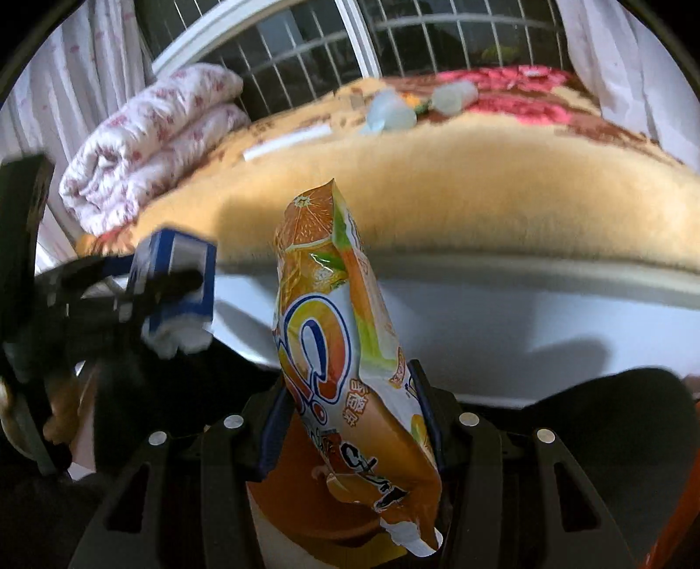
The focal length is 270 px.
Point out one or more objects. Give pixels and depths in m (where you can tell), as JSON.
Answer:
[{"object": "white strip", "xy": [289, 142], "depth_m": 0.294}, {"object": "orange snack bag", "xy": [350, 359], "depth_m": 0.079}, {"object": "barred window", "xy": [306, 48]}, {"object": "folded quilt", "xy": [145, 145]}, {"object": "bed", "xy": [503, 184], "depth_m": 0.127}]

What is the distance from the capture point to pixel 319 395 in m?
0.083

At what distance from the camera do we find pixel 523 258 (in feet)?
0.507

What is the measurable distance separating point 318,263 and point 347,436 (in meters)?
0.059

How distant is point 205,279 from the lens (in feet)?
0.521

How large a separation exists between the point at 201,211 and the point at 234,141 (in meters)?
0.442

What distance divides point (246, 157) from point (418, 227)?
10.45 inches

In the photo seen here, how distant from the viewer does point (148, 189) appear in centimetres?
43.8

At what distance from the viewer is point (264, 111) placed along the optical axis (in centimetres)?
84.2

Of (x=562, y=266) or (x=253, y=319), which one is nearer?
(x=562, y=266)

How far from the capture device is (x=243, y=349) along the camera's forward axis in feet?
1.996

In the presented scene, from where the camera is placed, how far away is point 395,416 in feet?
0.238

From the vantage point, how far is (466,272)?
0.184m

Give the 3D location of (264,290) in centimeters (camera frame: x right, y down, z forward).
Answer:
(-11.4, -1.8, 33.5)

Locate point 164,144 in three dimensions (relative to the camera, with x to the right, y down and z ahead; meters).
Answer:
(-0.478, -0.407, 0.470)

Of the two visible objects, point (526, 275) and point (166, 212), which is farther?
point (166, 212)

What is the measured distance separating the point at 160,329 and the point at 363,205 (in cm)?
14.8
